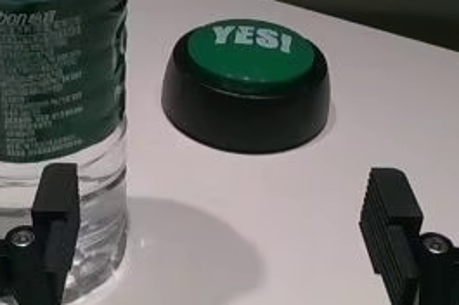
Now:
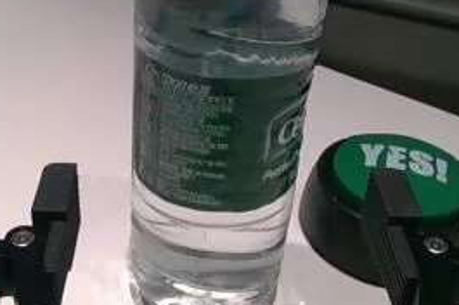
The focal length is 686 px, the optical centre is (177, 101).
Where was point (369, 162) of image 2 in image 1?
[220, 40]
